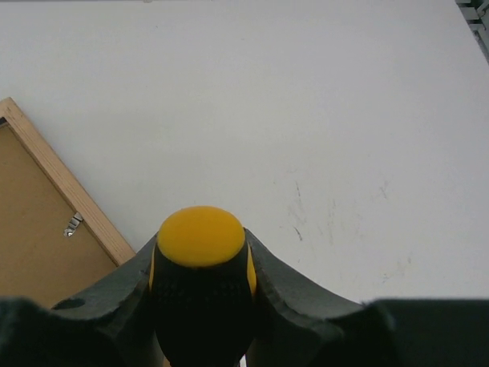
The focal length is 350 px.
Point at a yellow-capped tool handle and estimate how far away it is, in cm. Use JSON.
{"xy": [202, 237], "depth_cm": 10.2}
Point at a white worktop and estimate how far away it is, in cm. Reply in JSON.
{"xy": [268, 96], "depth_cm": 36.4}
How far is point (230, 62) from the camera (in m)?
0.374
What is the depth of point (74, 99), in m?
0.336
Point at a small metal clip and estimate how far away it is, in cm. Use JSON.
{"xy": [73, 224], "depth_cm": 28.7}
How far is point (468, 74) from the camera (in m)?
0.411
